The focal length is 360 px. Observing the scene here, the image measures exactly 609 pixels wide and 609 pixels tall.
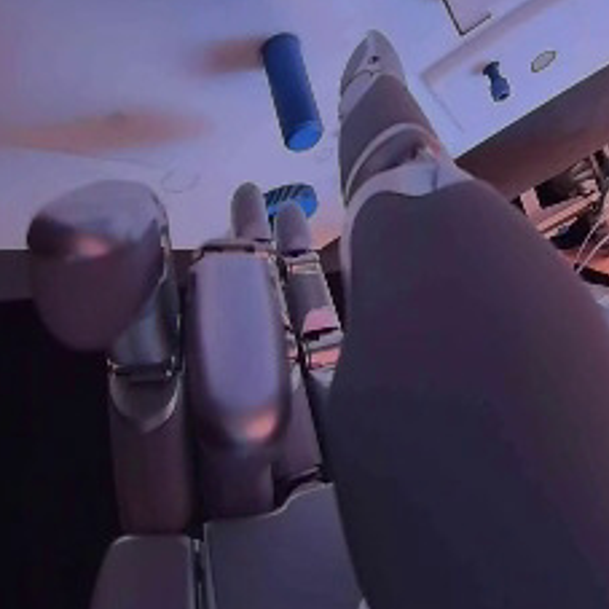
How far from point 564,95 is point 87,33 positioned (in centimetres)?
39.8

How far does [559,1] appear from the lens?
142 millimetres

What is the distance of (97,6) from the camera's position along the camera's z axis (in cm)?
10.4

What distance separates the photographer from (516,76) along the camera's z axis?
21.3 cm

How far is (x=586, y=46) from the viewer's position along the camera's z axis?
196 mm

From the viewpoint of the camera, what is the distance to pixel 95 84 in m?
0.133

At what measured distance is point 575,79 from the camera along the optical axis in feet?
0.810

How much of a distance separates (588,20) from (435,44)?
0.125 meters

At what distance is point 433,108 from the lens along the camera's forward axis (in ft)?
0.756

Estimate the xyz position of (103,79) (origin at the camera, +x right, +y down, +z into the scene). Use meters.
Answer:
(-0.089, -0.072, 0.132)

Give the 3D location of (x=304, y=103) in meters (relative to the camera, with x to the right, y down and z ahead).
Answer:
(-0.002, -0.060, 0.129)

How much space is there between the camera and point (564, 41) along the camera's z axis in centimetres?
18.2

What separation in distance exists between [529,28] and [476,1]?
0.075 meters

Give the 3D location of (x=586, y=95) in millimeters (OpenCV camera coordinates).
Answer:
(309, -188, 293)

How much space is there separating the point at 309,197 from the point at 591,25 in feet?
0.821

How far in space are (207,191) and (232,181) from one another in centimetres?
1.8

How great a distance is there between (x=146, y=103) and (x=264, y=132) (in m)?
0.073

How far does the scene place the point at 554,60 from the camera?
20.2cm
